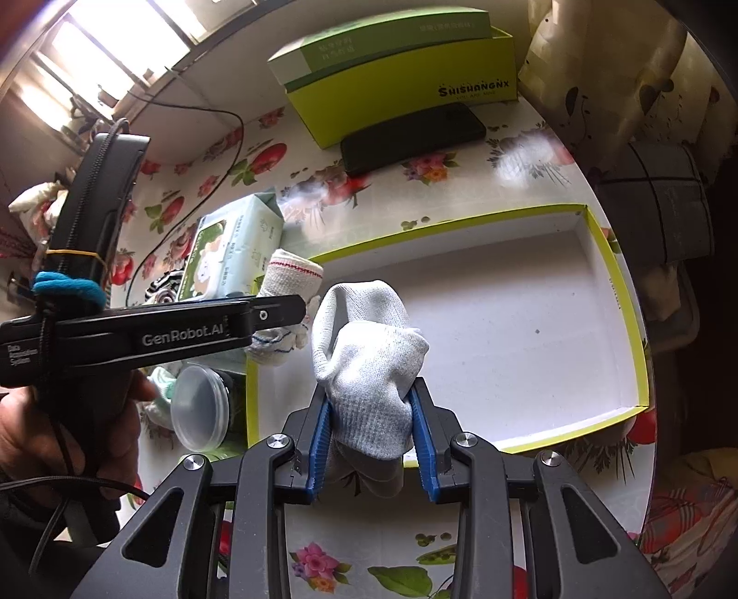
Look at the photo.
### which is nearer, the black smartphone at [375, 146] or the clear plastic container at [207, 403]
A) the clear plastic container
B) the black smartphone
A

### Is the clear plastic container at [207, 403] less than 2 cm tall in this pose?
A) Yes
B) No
B

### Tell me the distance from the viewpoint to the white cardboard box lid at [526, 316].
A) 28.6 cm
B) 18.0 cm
B

